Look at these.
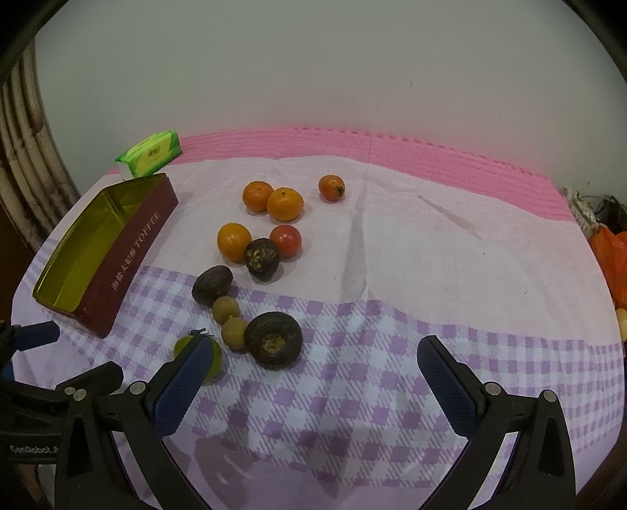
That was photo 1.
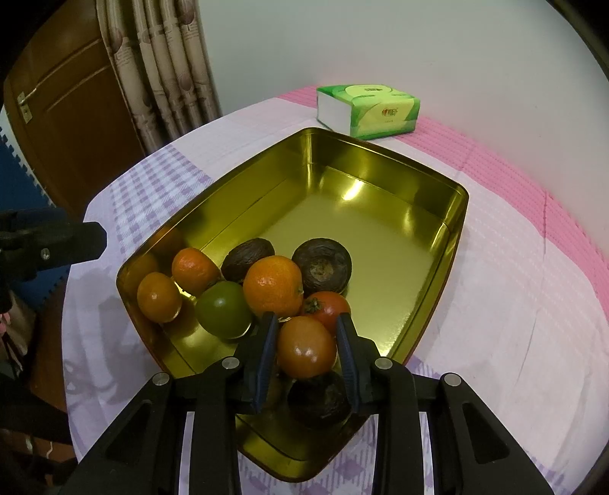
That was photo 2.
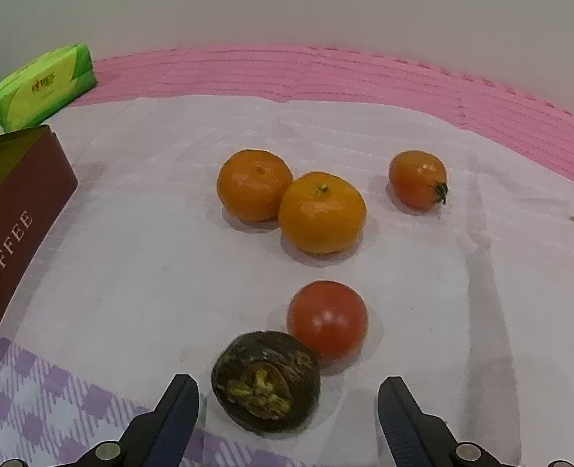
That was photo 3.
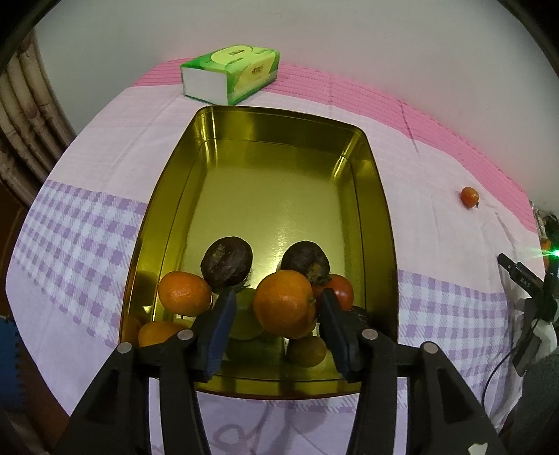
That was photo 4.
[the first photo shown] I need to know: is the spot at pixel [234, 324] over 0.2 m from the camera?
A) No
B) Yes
A
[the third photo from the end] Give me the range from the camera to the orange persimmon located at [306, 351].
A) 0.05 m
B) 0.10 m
B
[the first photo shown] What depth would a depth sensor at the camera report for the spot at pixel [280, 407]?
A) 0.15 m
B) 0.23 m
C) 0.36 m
A
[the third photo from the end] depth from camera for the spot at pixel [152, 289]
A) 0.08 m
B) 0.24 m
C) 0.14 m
C
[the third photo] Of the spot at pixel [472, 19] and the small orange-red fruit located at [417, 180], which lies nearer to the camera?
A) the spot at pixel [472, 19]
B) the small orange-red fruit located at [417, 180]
B
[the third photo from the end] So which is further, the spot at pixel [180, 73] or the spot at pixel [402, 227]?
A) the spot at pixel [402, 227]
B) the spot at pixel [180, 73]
B
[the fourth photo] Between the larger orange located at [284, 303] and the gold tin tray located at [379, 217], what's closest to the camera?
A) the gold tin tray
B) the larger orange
B
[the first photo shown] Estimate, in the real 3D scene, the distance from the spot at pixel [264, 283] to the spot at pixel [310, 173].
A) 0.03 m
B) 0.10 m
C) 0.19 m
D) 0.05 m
C
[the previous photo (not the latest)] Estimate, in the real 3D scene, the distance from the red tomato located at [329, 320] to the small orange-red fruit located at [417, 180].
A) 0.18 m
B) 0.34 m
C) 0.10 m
C
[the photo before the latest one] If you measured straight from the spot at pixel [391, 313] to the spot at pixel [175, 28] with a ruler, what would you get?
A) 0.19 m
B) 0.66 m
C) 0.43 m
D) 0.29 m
C
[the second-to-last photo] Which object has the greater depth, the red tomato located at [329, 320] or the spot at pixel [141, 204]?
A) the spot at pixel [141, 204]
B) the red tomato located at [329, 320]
A
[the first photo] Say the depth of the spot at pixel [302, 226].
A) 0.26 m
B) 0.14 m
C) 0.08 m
A
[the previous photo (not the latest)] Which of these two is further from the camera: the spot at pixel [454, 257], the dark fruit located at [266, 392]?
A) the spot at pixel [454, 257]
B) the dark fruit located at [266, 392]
A
